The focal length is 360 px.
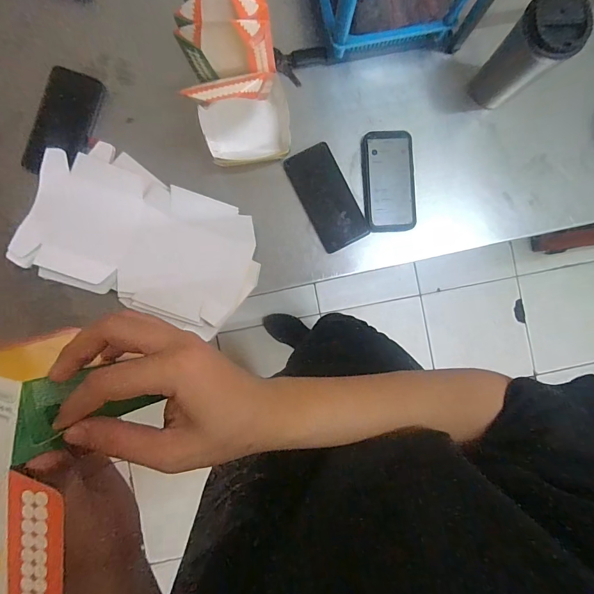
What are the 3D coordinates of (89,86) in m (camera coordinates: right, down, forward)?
(-0.313, -0.321, 0.551)

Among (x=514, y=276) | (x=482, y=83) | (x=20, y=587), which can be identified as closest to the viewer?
(x=20, y=587)

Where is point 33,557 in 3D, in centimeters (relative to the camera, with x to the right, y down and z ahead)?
(-14.9, 14.7, 22.5)

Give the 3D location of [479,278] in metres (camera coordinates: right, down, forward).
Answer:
(0.708, -0.073, 1.371)

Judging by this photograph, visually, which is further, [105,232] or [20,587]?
[105,232]

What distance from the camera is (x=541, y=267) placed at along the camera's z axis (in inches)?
53.18

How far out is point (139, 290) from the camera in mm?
564

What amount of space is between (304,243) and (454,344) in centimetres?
104.2

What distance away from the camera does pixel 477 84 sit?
0.55 meters

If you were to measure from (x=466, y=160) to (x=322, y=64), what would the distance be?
0.28 meters

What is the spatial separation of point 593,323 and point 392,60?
1452mm

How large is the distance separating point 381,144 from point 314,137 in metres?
0.11

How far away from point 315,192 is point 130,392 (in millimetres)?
435

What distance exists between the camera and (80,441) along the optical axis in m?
0.23

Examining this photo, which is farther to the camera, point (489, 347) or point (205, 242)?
point (489, 347)

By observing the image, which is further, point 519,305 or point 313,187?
point 519,305

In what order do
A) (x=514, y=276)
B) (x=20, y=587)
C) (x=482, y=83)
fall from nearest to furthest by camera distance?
1. (x=20, y=587)
2. (x=482, y=83)
3. (x=514, y=276)

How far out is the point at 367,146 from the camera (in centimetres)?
55.8

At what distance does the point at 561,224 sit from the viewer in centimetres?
57.2

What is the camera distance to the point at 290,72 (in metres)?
0.55

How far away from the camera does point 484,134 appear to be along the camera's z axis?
582 mm

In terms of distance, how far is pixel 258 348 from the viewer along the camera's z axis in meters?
1.37

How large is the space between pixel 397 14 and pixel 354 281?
37.75 inches
